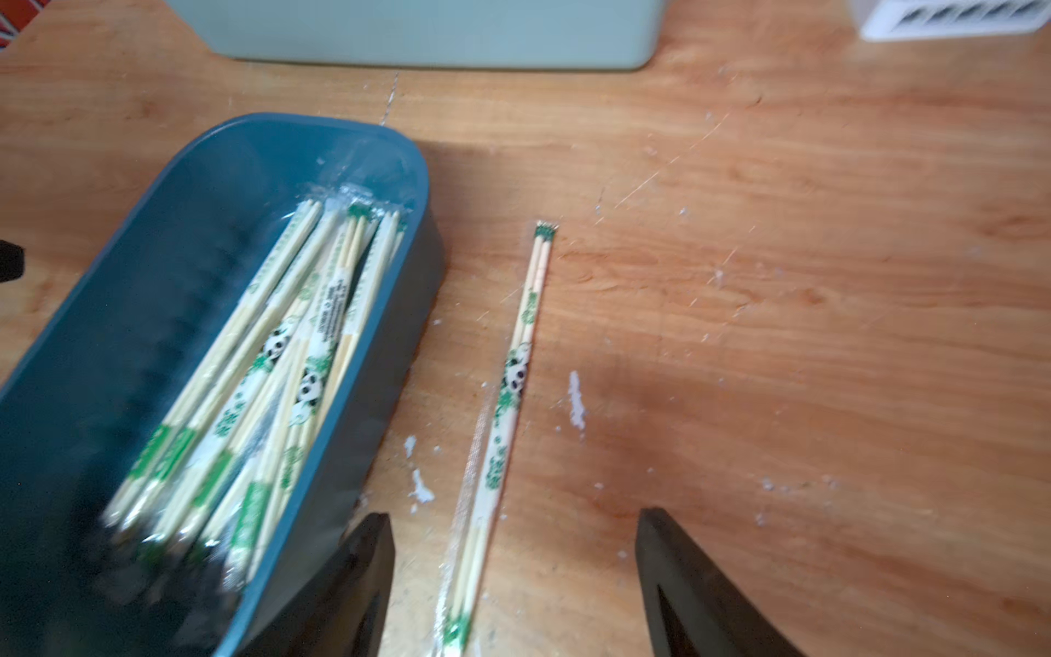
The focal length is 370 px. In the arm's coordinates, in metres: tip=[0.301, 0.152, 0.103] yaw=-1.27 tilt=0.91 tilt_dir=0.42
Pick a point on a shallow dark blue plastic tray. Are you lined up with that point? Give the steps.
Shallow dark blue plastic tray: at (93, 386)
Going straight down, the gripper lands at: (544, 518)
Error right in the image ≈ -0.235 m
Error up in the image ≈ 0.057 m
Image right, in the arm's axes = (cos(yaw), sin(yaw)) = (cos(-1.27), sin(-1.27)) = (0.296, -0.955)
Image up, in the arm's axes = (-sin(yaw), cos(yaw)) = (0.955, 0.296)
Move = error right · image right + error up · image up = -0.235 · (0.296, -0.955) + 0.057 · (0.955, 0.296) = (-0.015, 0.241) m
Goal = tip + move = (0.301, 0.152) + (-0.015, 0.241) = (0.286, 0.393) m
Distance to move = √((-0.015)² + 0.241²) = 0.241 m
Lined up (within 0.02 m)? 0.241 ≥ 0.02, so no
